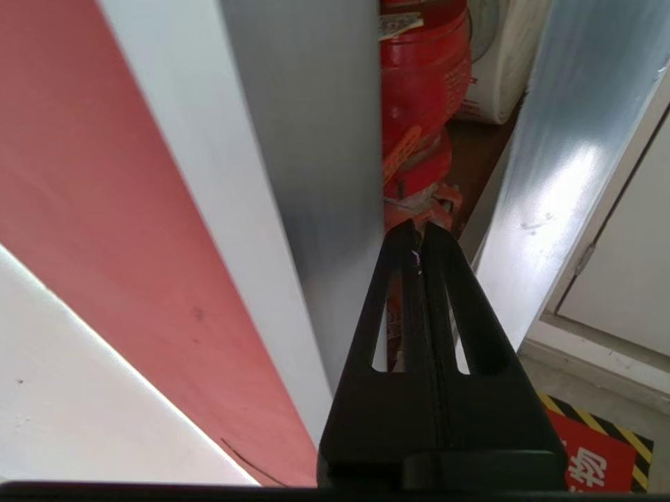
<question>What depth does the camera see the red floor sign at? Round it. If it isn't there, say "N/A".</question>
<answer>It's 1.22 metres away.</answer>
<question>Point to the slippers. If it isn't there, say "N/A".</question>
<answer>N/A</answer>
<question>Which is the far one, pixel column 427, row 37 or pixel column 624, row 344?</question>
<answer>Probably pixel column 624, row 344.</answer>
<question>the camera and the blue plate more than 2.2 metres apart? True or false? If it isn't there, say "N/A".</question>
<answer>N/A</answer>
